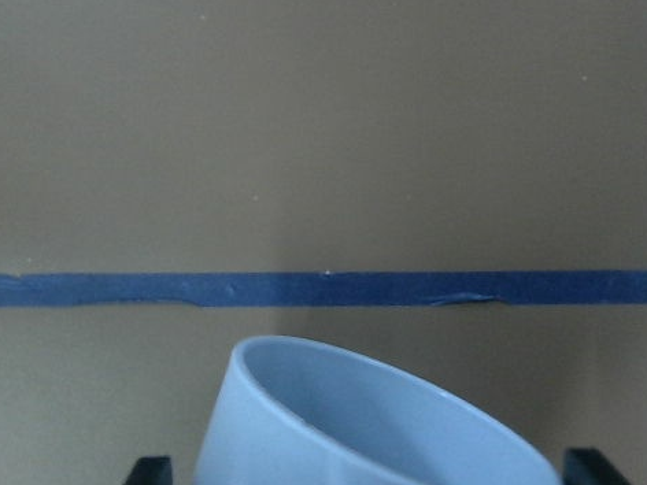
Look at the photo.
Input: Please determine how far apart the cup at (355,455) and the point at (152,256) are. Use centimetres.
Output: That's roughly 9.1 centimetres.
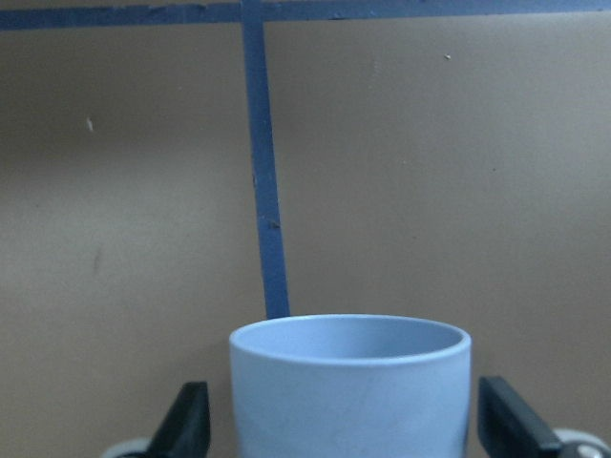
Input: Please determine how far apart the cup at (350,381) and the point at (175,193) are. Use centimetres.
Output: That's roughly 11.2 centimetres.
